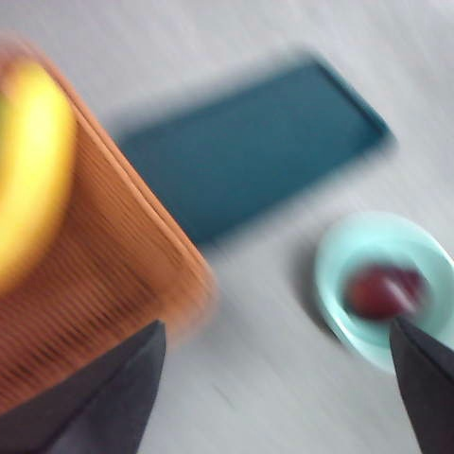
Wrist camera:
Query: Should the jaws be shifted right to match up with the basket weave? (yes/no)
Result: No
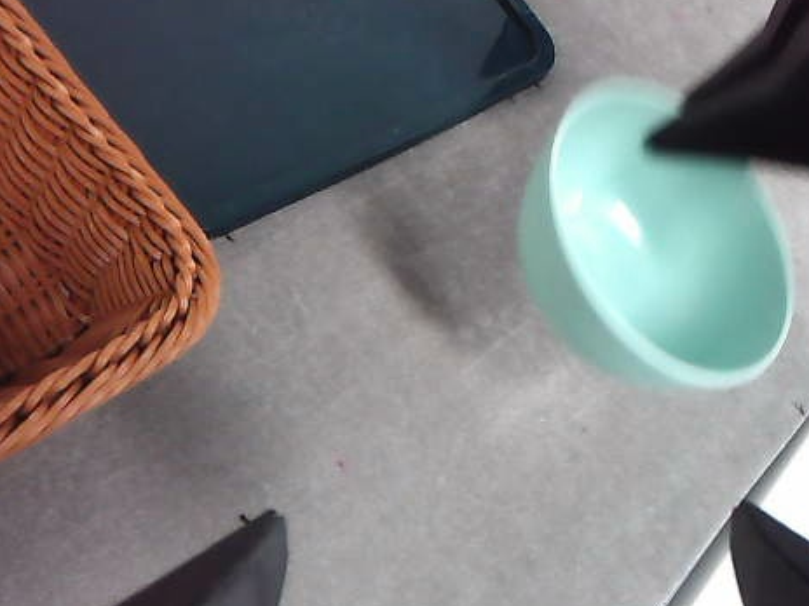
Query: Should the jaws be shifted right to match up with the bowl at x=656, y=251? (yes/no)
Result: Yes
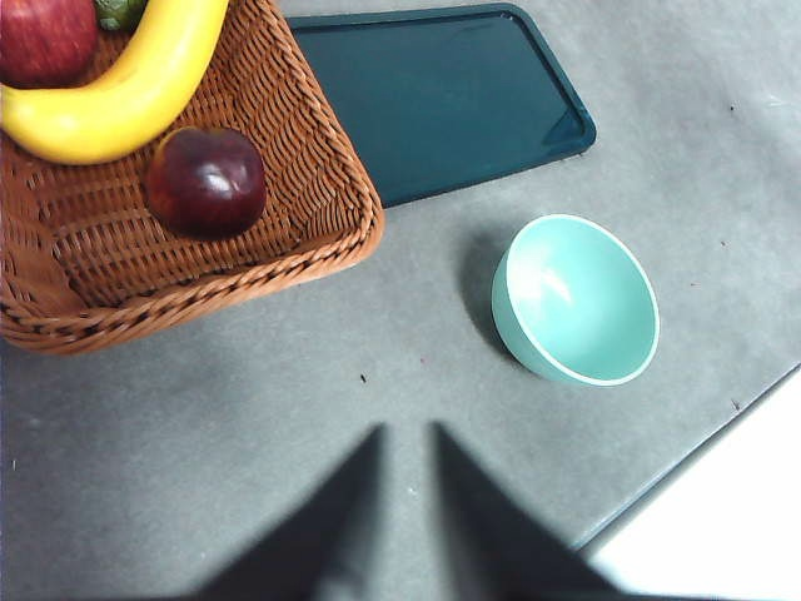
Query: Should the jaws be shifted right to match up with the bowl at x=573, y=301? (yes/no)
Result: Yes
